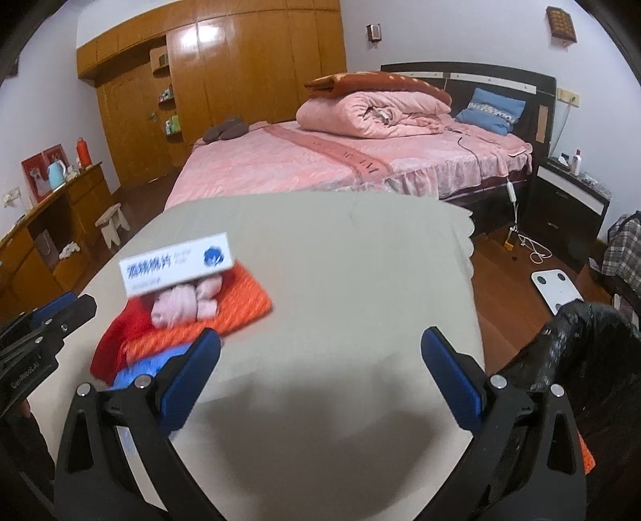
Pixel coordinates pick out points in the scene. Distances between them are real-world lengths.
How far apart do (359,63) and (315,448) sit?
3477mm

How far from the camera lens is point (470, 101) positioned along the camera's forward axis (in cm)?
125.2

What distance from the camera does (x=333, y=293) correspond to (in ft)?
0.77

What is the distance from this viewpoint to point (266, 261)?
0.28m

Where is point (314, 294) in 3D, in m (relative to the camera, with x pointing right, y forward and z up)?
(-0.006, 0.237, -0.031)

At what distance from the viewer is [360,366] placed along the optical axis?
17.4 centimetres

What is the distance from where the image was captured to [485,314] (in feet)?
2.47

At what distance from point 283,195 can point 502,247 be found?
1.18 meters

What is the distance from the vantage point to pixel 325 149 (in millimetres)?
883

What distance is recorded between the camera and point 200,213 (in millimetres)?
405

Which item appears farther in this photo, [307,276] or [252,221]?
[252,221]

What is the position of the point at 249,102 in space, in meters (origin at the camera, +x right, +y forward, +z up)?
(-0.885, 2.480, 1.982)

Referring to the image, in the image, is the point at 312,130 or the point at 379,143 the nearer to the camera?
the point at 379,143

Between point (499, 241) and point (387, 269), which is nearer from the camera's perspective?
point (387, 269)

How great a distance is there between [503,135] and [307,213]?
4.896 feet

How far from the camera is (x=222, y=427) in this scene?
138 mm

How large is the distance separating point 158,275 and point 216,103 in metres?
3.11

